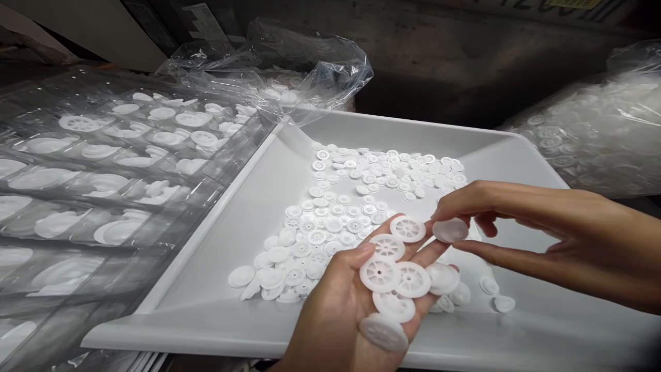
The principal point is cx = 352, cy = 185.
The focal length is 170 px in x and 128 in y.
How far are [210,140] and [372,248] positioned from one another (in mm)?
273

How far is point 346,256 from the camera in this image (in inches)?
4.20

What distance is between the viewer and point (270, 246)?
0.23 meters

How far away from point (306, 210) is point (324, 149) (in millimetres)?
188

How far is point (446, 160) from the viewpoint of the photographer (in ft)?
1.27

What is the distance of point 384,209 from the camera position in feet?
0.96

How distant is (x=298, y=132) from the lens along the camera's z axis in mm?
343

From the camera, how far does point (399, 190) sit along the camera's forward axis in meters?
0.33

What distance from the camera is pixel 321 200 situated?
290mm

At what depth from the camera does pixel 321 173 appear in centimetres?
33.2

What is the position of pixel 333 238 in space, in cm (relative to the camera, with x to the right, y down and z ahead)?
(-2.8, 10.6, 25.0)

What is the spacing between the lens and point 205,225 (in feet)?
0.59

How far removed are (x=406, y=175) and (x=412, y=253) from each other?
0.827 ft

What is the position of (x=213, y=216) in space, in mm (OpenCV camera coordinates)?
(-156, 46, 187)

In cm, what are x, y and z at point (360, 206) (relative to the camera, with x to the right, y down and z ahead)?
(1.6, 5.1, 29.5)
